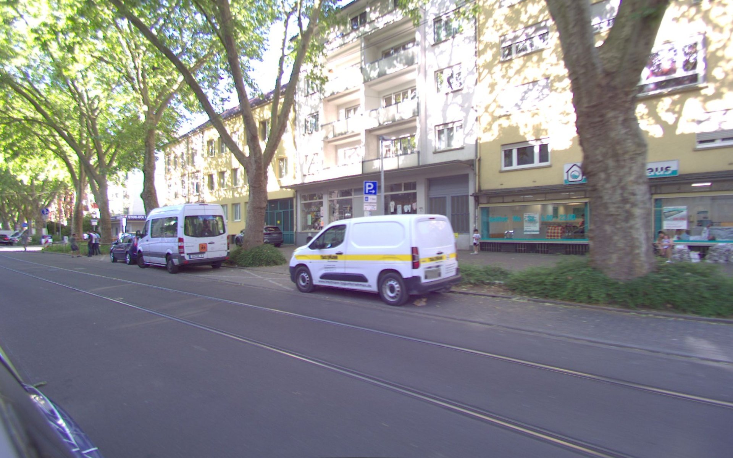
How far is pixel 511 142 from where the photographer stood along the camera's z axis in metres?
19.1

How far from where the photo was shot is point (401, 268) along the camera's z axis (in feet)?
23.9

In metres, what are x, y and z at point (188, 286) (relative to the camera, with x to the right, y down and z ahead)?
(-4.91, 1.63, 10.84)

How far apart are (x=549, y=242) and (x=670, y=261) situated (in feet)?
36.2

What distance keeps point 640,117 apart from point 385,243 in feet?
16.5

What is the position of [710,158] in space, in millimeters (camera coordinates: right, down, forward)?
(12959, -2505, 14103)

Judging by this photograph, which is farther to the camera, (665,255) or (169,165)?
(169,165)

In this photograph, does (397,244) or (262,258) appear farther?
(262,258)

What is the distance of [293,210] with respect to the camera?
1471 inches

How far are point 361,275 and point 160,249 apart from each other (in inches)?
419

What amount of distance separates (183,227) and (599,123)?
1303cm

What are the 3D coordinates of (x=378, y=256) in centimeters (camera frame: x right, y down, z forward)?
(36, 56, 769)

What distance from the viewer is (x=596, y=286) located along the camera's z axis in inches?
268

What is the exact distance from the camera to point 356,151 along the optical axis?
91.1 feet

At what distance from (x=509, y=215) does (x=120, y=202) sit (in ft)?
214

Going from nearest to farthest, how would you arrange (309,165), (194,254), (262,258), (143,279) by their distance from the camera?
(143,279) < (194,254) < (262,258) < (309,165)

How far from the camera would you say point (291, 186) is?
1236 inches

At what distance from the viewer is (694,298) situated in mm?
6021

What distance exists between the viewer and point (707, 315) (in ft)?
19.3

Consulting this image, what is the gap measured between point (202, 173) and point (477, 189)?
109ft

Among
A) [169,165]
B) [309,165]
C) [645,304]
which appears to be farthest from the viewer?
[169,165]

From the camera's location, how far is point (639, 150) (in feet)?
21.7

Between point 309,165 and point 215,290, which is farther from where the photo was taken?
point 309,165
